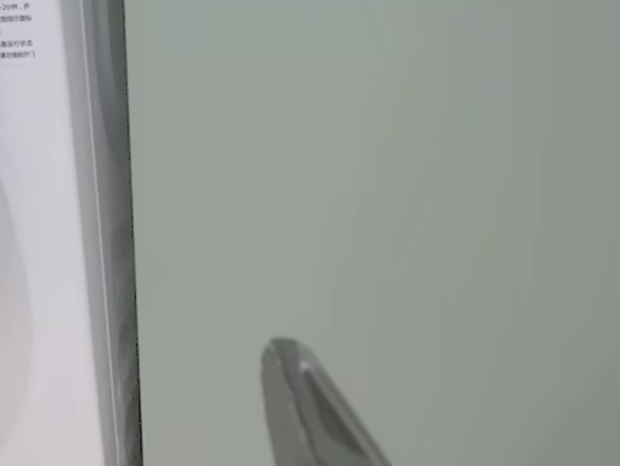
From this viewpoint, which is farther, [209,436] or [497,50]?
[209,436]

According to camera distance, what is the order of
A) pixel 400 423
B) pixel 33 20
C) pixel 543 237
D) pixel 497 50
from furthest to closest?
pixel 400 423 → pixel 543 237 → pixel 497 50 → pixel 33 20

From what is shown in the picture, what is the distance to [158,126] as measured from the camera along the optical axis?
1.528ft

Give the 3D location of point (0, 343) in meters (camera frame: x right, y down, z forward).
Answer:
(-0.236, 0.085, 0.506)

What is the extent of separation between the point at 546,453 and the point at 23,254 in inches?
17.70

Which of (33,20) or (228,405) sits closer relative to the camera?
(33,20)

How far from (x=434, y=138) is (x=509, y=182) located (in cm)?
6.1

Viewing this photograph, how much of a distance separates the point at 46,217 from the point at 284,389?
0.41m

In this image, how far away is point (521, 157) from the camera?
20.04 inches

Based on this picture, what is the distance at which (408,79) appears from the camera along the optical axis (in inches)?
18.77

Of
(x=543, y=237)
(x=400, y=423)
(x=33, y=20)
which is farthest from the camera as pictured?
(x=400, y=423)

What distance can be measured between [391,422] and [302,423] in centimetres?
52.3

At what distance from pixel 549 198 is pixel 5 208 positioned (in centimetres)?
36.7

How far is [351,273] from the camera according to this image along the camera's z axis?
1.735ft

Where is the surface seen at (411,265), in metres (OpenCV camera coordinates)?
(0.069, 0.025, 0.533)

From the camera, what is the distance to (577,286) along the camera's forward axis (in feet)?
1.82

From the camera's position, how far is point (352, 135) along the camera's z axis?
1.597 ft

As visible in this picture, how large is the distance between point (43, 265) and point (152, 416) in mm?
167

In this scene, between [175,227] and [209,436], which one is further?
[209,436]

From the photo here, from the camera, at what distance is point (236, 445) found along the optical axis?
1.926 feet

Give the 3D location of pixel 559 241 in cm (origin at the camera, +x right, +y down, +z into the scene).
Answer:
(16.4, 0.9, 53.8)

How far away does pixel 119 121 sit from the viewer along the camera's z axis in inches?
18.85

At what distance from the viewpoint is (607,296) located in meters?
0.56
